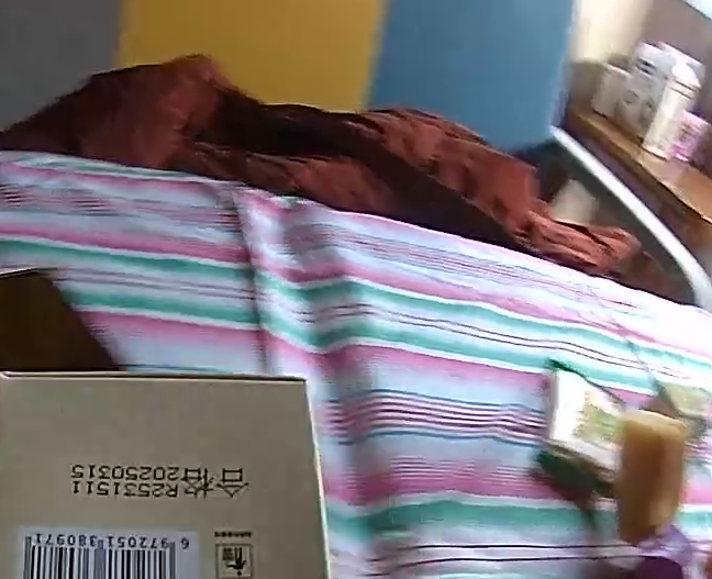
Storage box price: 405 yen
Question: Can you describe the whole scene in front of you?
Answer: A cardboard box with a barcode and upside-down printing is in the near left corner, over a cloth with pink, green and white stripes. A few small items, including a tan block-like object and a green and white packet, lie on the cloth at the right. Behind it are a crumpled reddish-brown cloth, a wall with grey, yellow and blue sections, and some pale containers on a wooden surface.

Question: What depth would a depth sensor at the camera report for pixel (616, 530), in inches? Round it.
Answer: 14

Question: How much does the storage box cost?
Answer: The storage box costs 405 yen.

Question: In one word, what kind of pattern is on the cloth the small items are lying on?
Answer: Striped

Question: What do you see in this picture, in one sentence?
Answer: I see a barcoded cardboard box and a few small items on a striped cloth, with a rumpled reddish-brown fabric behind them.

